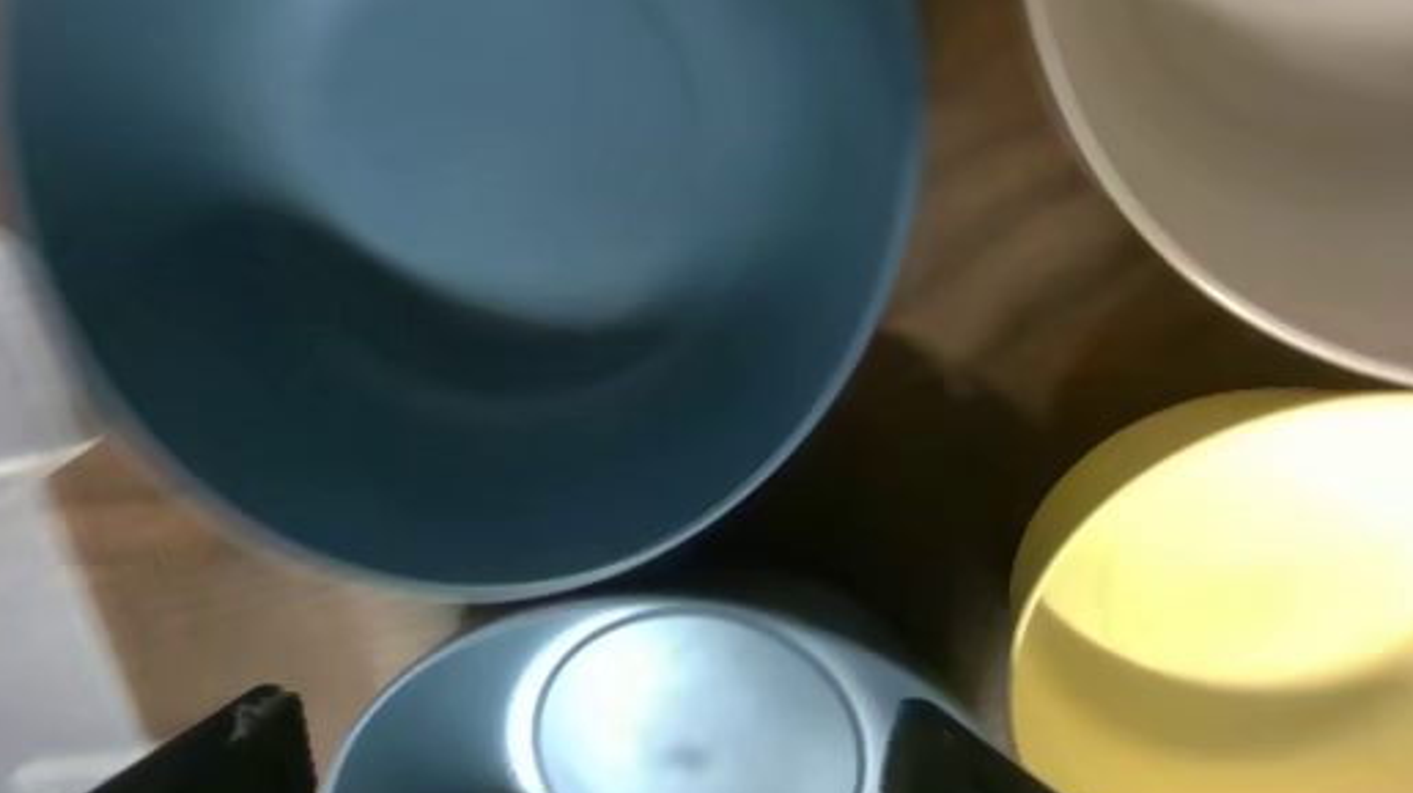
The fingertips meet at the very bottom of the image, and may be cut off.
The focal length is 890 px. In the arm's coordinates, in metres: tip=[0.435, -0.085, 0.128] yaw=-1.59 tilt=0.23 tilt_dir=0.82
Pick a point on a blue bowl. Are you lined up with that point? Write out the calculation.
Blue bowl: at (462, 201)
Where the gripper would land: (658, 504)
Error right in the image ~ -0.055 m
Error up in the image ~ 0.055 m
Image right, in the arm's axes = (cos(yaw), sin(yaw)) = (cos(-1.59), sin(-1.59)) = (-0.019, -1.000)
Image up, in the arm's axes = (-sin(yaw), cos(yaw)) = (1.000, -0.019)
Move = error right * image right + error up * image up = -0.055 * (-0.019, -1.000) + 0.055 * (1.000, -0.019) = (0.056, 0.054) m
Goal = tip + move = (0.435, -0.085) + (0.056, 0.054) = (0.491, -0.031) m
Distance to move = sqrt(0.056**2 + 0.054**2) = 0.078 m
Lined up (within 0.02 m)? 0.078 >= 0.02, so no
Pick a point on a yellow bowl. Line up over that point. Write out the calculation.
Yellow bowl: at (1241, 687)
Where the gripper would land: (658, 504)
Error right in the image ~ 0.140 m
Error up in the image ~ -0.058 m
Image right, in the arm's axes = (cos(yaw), sin(yaw)) = (cos(-1.59), sin(-1.59)) = (-0.019, -1.000)
Image up, in the arm's axes = (-sin(yaw), cos(yaw)) = (1.000, -0.019)
Move = error right * image right + error up * image up = 0.140 * (-0.019, -1.000) + (-0.058) * (1.000, -0.019) = (-0.061, -0.139) m
Goal = tip + move = (0.435, -0.085) + (-0.061, -0.139) = (0.374, -0.224) m
Distance to move = sqrt((-0.061)**2 + (-0.139)**2) = 0.152 m
Lined up to begin with (within 0.02 m)? 0.152 >= 0.02, so no
